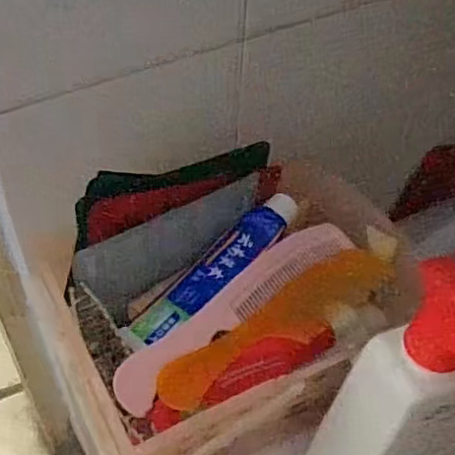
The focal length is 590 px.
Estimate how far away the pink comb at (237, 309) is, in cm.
42.1
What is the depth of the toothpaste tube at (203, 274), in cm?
44.2
